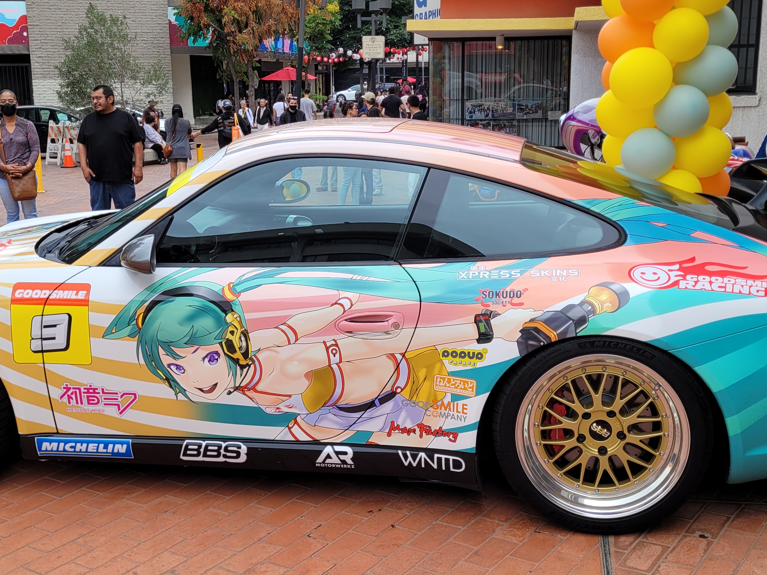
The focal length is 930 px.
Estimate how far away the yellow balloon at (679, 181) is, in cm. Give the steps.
Opposite edges: (659, 177), (701, 190)
Real span ≈ 32.1 cm
Span in the image = √((701 - 659)² + (190 - 177)²) = 44 px
Depth = focal length · real span / span in the image = 930 · 32.1 / 44 = 678.5 cm
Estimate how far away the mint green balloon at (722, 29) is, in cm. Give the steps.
Opposite edges: (723, 6), (723, 47)
Real span ≈ 30.9 cm
Span in the image = 47 - 6 = 41 px
Depth = focal length · real span / span in the image = 930 · 30.9 / 41 = 700.9 cm
